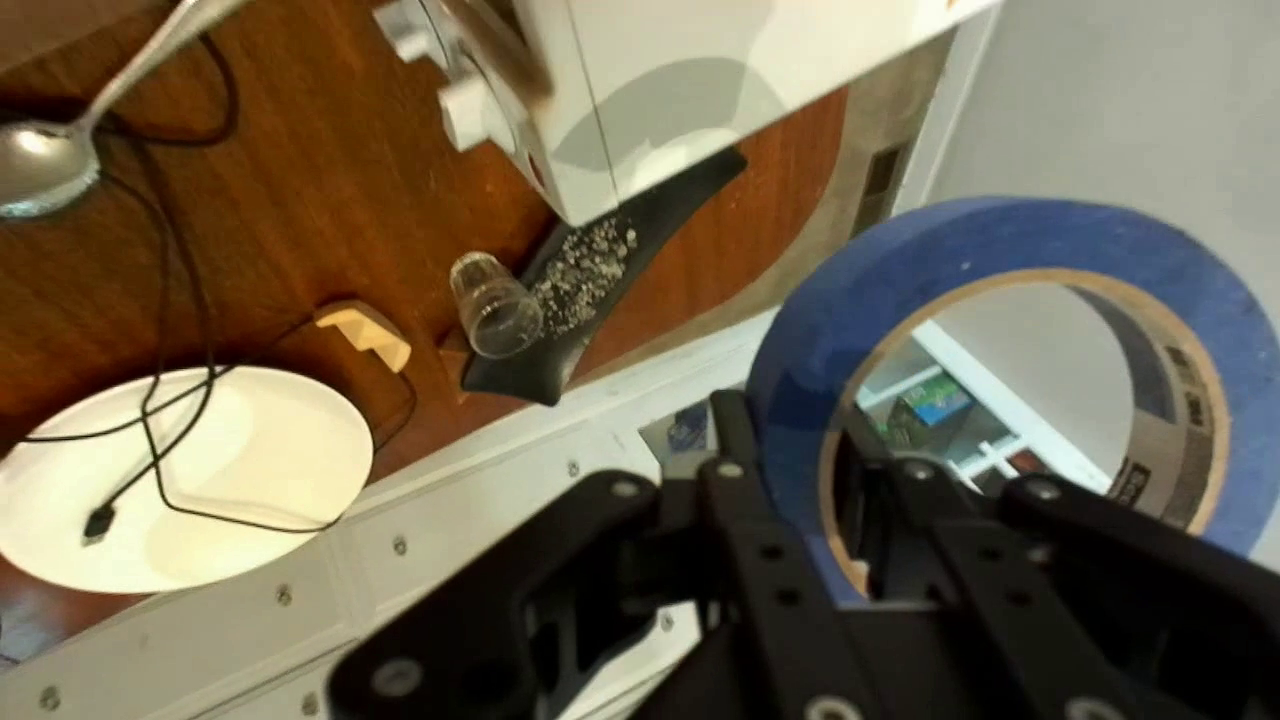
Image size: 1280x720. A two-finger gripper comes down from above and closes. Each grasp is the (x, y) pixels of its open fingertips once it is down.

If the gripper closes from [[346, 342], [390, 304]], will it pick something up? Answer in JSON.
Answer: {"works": true}

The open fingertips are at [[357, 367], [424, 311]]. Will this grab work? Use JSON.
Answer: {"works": true}

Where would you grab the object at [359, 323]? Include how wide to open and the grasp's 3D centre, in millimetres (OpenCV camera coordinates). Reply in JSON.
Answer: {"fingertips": [[339, 341], [389, 300]], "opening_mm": 45, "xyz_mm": [-191, -29, 500]}

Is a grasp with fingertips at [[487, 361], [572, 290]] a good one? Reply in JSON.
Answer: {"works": false, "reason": "slips"}

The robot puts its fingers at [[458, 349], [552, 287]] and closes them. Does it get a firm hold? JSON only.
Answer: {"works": true}

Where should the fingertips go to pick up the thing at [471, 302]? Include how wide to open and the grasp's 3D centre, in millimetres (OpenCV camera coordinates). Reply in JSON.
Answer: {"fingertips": [[457, 339], [537, 278]], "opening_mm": 72, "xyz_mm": [-106, -39, 527]}

